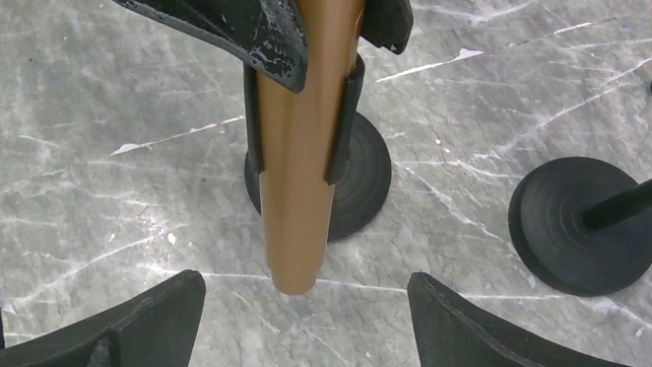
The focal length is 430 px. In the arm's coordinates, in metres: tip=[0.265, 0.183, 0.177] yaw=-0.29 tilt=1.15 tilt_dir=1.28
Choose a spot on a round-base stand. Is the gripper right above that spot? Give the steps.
Round-base stand: at (588, 260)
Where the gripper would land: (310, 319)
Gap right in the image ≈ 0.204 m
Gap up in the image ≈ 0.042 m
Image right, in the arm's axes = (cos(yaw), sin(yaw)) = (cos(-0.29), sin(-0.29)) = (0.958, -0.286)
Image up, in the arm's axes = (-sin(yaw), cos(yaw)) = (0.286, 0.958)
Move = gap right × image right + gap up × image up = 0.204 × (0.958, -0.286) + 0.042 × (0.286, 0.958) = (0.207, -0.018) m
Goal = tip + move = (0.265, 0.183) + (0.207, -0.018) = (0.472, 0.165) m
Length of the move = √(0.207² + (-0.018)²) = 0.208 m
Lined up (within 0.02 m)? 0.208 ≥ 0.02, so no
